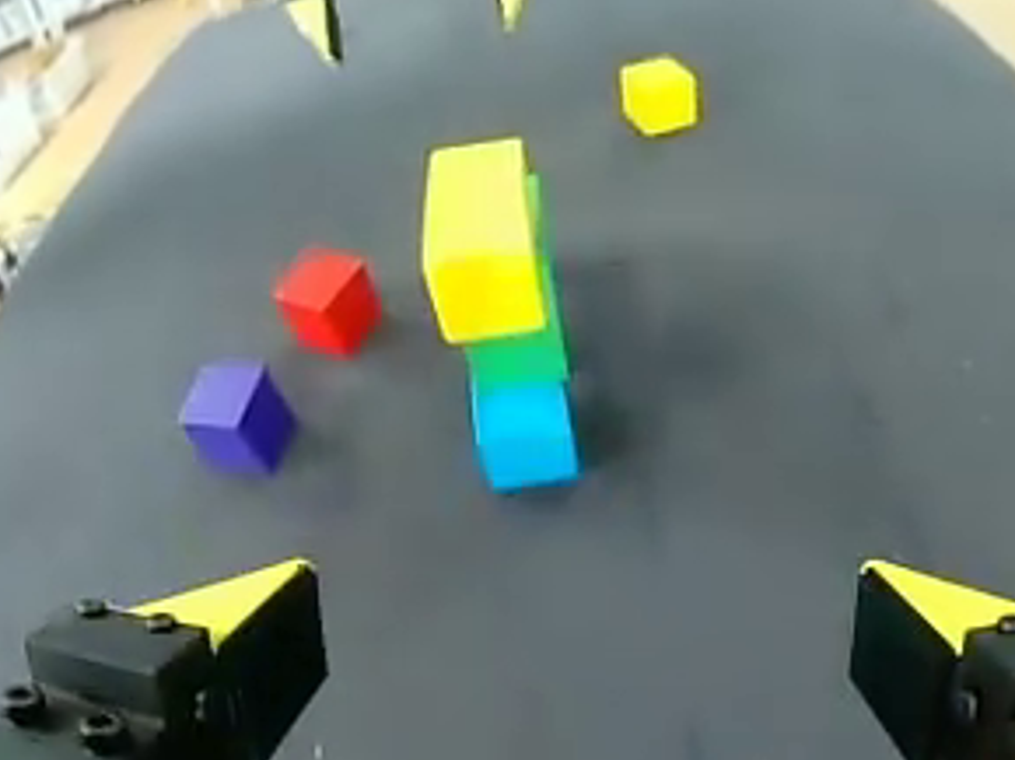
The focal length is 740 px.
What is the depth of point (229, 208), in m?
0.389
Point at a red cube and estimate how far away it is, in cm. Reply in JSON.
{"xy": [330, 306], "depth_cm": 28.0}
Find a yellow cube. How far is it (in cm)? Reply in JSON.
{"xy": [477, 232], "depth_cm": 20.1}
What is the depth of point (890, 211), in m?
0.336
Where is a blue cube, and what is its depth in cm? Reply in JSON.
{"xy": [526, 436], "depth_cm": 23.1}
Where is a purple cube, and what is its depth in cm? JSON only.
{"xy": [236, 418], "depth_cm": 23.7}
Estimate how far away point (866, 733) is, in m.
0.176
